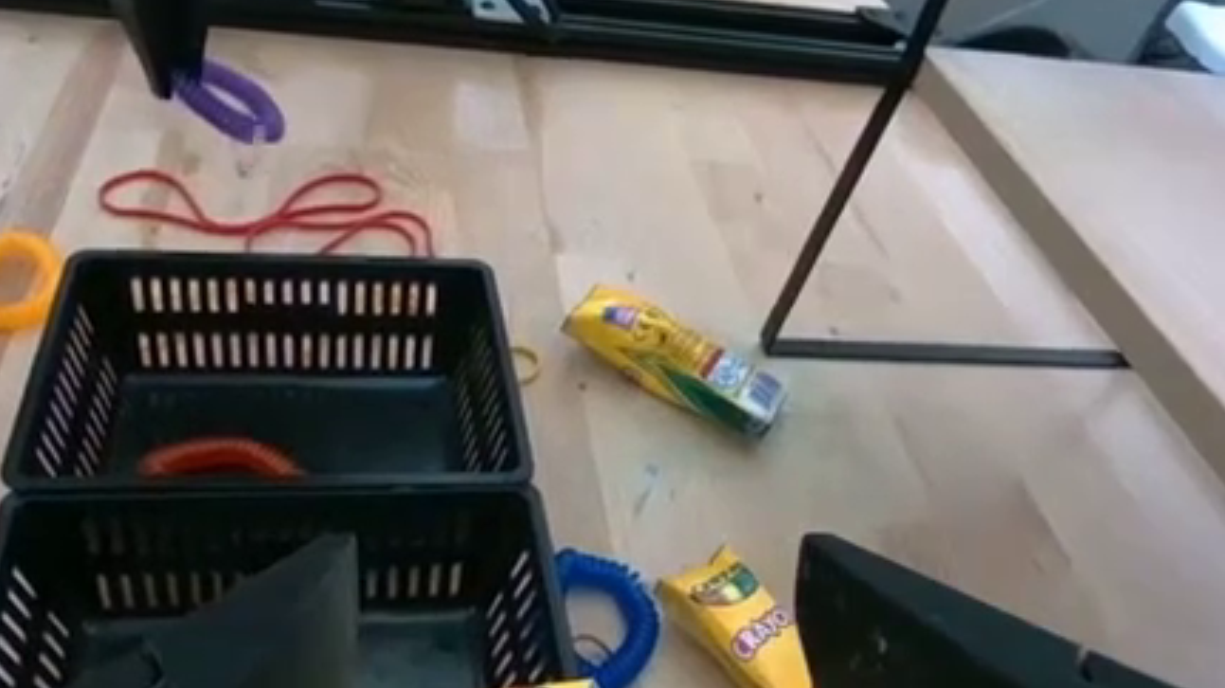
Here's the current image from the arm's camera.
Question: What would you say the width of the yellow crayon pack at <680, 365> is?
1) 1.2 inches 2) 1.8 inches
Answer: 1

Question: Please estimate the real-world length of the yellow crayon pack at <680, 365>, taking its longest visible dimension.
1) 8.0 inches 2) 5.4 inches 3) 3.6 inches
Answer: 3

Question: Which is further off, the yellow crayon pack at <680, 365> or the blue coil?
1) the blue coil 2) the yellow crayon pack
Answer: 2

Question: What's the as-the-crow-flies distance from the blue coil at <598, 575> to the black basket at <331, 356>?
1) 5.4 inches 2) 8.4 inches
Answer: 1

